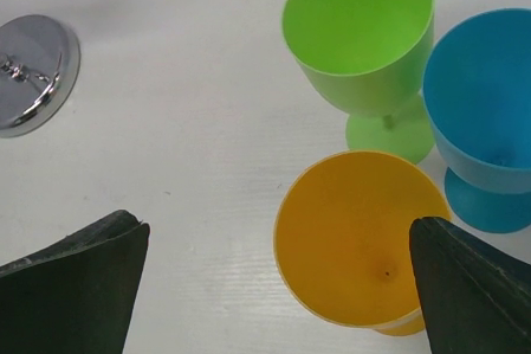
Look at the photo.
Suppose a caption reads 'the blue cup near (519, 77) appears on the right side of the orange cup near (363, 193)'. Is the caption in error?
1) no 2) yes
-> 1
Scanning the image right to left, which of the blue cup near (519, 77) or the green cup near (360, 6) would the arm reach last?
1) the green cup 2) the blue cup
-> 1
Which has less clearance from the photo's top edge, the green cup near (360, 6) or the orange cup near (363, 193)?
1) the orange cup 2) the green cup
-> 2
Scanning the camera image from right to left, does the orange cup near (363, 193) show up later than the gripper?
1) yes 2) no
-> 2
